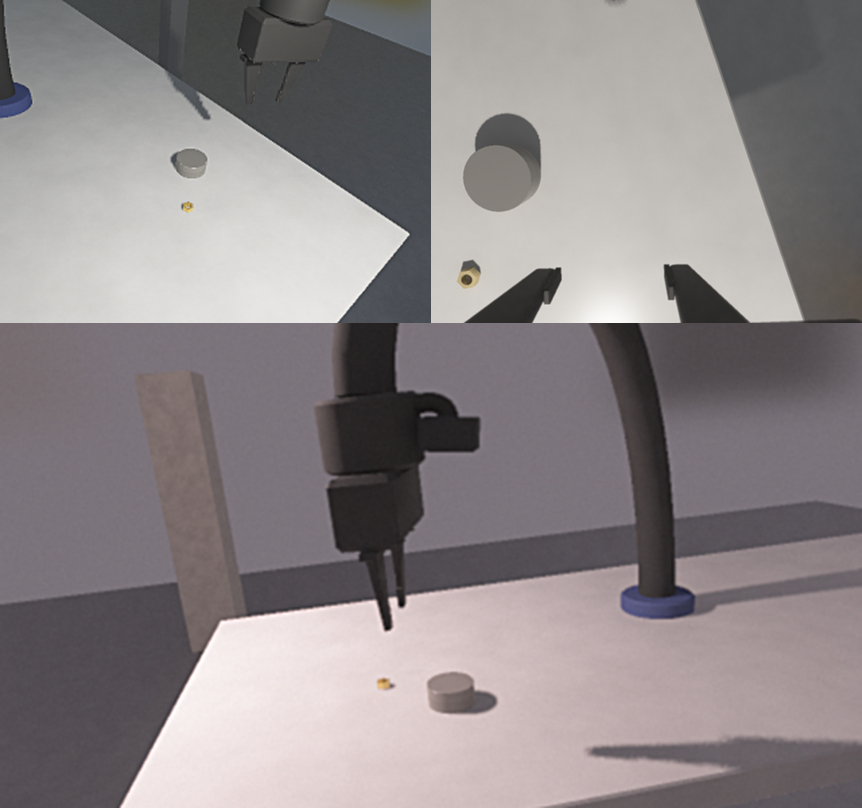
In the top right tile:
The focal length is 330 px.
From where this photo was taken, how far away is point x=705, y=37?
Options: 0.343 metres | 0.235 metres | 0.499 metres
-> 0.235 metres
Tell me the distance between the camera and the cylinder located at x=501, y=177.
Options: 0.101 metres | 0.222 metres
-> 0.222 metres
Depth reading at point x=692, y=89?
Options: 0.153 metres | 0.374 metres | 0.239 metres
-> 0.239 metres
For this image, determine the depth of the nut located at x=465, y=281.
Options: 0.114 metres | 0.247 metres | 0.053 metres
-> 0.247 metres
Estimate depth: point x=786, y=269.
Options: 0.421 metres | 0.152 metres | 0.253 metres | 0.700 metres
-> 0.253 metres
